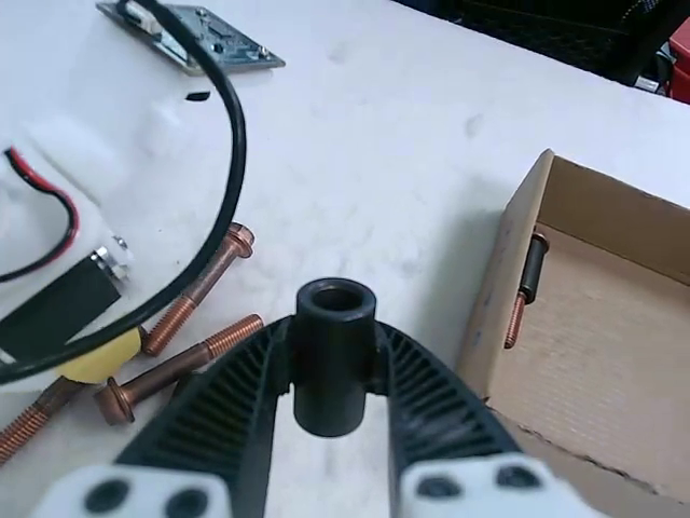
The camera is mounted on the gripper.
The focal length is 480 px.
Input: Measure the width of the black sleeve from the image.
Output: 2.3 centimeters
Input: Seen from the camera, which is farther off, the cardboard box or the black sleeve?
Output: The cardboard box, it's more distant.
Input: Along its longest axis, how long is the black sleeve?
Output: Looks like 4.3 centimeters.
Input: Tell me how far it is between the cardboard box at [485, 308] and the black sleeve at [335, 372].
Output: roughly 13.8 centimeters
